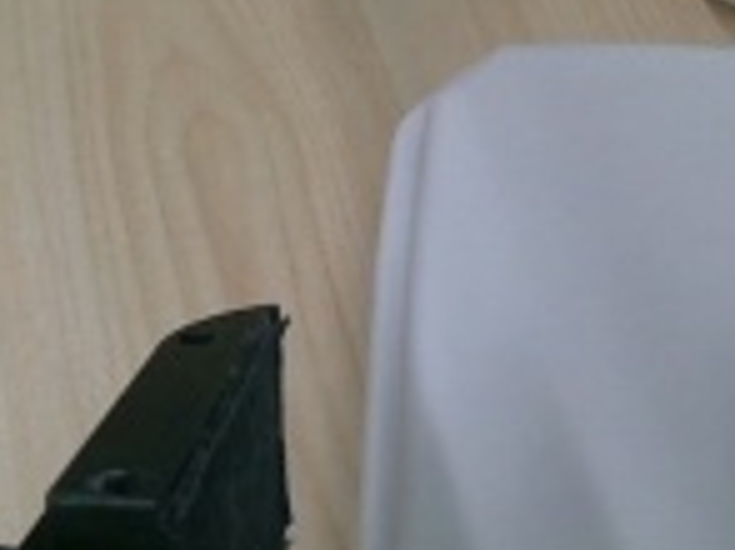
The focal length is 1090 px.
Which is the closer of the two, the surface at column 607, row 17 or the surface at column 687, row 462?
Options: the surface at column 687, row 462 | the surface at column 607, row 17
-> the surface at column 687, row 462
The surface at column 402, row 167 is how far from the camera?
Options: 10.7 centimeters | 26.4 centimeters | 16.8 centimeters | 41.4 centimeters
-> 16.8 centimeters
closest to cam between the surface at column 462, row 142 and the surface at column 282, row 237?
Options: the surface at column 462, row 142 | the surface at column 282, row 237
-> the surface at column 462, row 142
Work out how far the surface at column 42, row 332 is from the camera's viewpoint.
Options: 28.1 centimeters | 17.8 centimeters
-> 17.8 centimeters
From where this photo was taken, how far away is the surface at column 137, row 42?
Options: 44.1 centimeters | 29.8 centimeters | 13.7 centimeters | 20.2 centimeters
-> 20.2 centimeters
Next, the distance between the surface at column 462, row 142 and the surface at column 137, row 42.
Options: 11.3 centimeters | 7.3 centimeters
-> 7.3 centimeters
